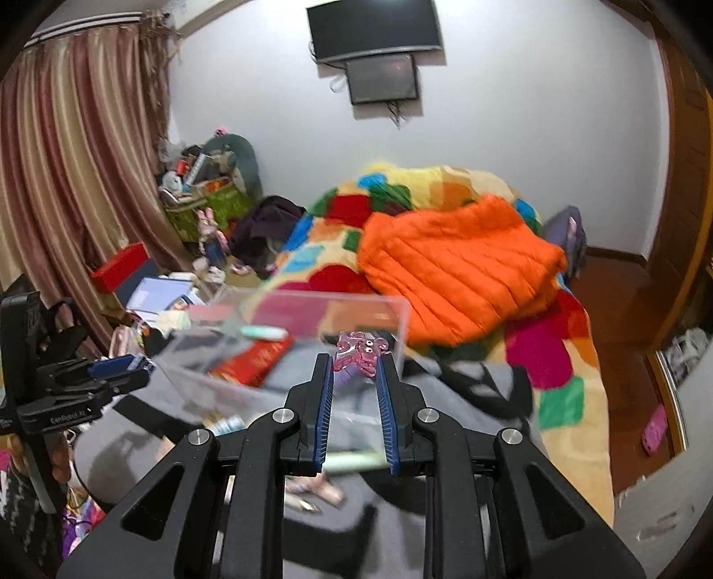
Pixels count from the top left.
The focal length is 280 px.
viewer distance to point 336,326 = 35cm
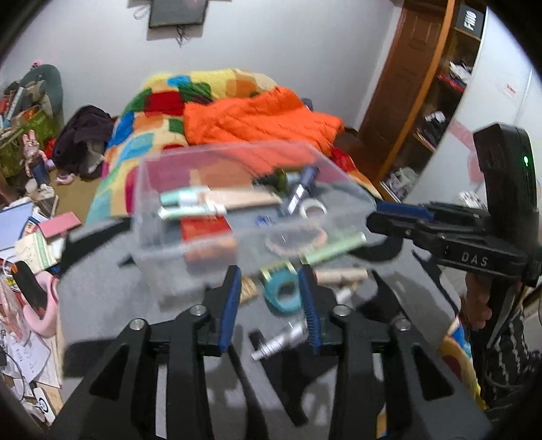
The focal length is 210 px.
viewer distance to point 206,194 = 27cm
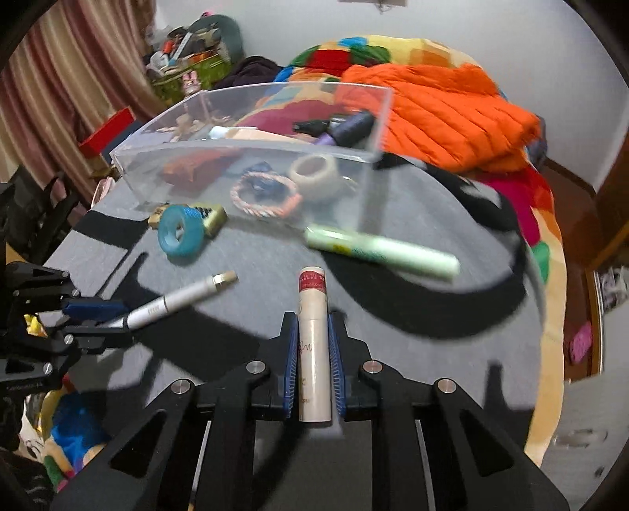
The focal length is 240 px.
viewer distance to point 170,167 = 17cm
